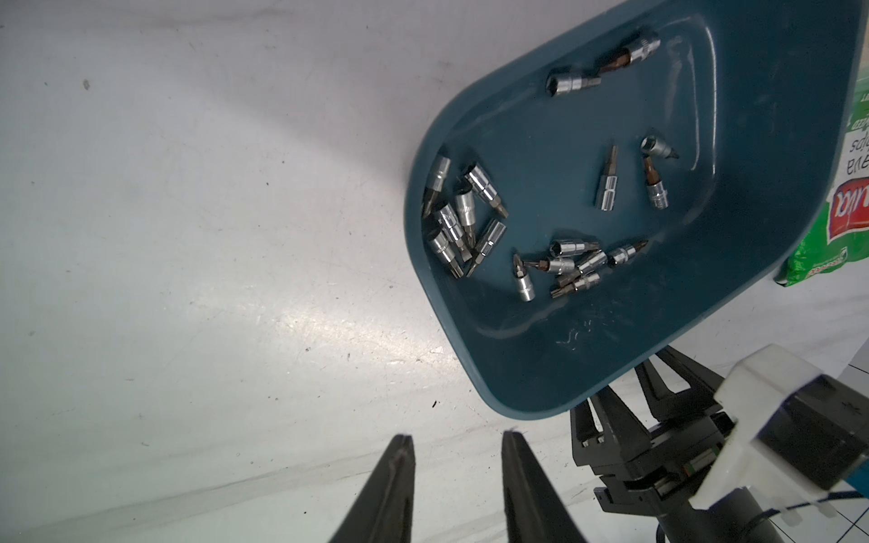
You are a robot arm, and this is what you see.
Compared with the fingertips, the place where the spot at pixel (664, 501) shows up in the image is lower.
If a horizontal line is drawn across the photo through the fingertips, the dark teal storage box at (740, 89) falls above it.
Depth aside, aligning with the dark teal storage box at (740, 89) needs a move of 192 mm to the right and 97 mm up.
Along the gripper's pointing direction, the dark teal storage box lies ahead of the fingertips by 160 mm.
